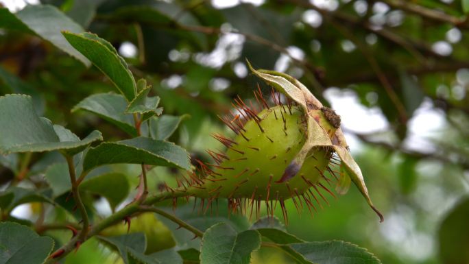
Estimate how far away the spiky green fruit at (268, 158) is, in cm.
38.8
